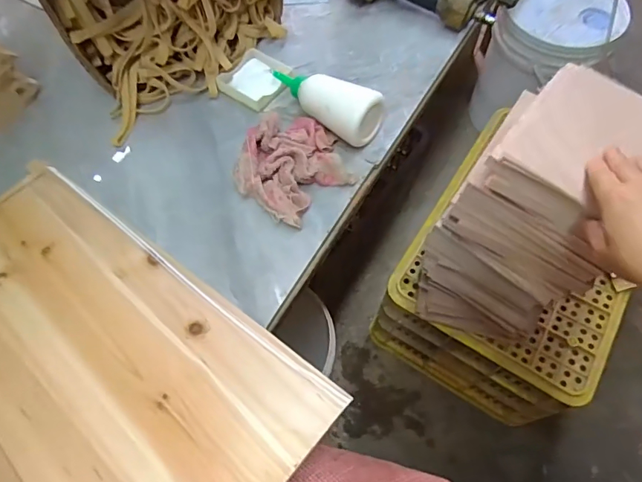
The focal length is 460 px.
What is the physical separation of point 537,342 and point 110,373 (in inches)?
28.77

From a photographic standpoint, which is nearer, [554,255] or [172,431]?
[172,431]

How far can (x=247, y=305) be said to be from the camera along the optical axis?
1.505 ft

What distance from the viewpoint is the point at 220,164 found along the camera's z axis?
21.46 inches

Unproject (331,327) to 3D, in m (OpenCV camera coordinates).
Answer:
(0.018, 0.149, 0.781)

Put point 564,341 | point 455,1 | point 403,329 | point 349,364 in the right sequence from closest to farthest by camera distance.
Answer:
point 455,1 < point 564,341 < point 403,329 < point 349,364

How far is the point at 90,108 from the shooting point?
1.886 ft

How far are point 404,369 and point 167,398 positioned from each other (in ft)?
2.564

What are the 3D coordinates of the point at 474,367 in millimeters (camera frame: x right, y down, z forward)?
(307, 253, 911)

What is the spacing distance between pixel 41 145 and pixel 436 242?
541 mm

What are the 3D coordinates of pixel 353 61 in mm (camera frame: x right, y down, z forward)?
(44, -244, 619)

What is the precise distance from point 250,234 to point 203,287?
0.256 ft

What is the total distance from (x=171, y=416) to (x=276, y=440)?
95 mm

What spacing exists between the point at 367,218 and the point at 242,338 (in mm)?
734

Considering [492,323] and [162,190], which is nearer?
[162,190]

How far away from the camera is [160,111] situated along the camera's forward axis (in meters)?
0.578

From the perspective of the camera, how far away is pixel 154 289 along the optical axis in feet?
1.480

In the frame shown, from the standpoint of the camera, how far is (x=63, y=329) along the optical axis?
0.433 metres

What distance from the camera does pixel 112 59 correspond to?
557mm

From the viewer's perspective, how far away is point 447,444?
3.378 ft

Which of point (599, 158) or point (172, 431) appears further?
point (599, 158)

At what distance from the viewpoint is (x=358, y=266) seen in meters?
1.144

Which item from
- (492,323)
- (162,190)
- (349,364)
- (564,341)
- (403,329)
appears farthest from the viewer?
(349,364)
